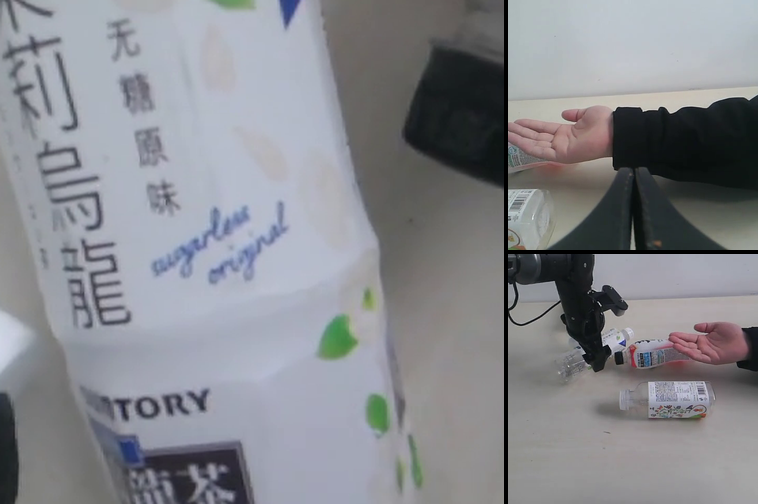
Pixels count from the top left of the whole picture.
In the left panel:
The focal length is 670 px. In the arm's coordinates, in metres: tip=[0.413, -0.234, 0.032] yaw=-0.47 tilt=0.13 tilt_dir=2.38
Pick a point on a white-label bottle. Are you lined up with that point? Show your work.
White-label bottle: at (204, 243)
Going straight down, the gripper lands at: (290, 446)
Error right in the picture ≈ -0.011 m
Error up in the picture ≈ 0.042 m
Picture right, in the arm's axes = (cos(yaw), sin(yaw)) = (cos(-0.47), sin(-0.47)) = (0.892, -0.453)
Picture up, in the arm's axes = (-sin(yaw), cos(yaw)) = (0.453, 0.892)
Move = error right × picture right + error up × picture up = -0.011 × (0.892, -0.453) + 0.042 × (0.453, 0.892) = (0.009, 0.042) m
New position = tip + move = (0.413, -0.234) + (0.009, 0.042) = (0.422, -0.192) m
Distance to move = √(0.009² + 0.042²) = 0.043 m
Lined up (within 0.02 m)? 0.043 ≥ 0.02, so no
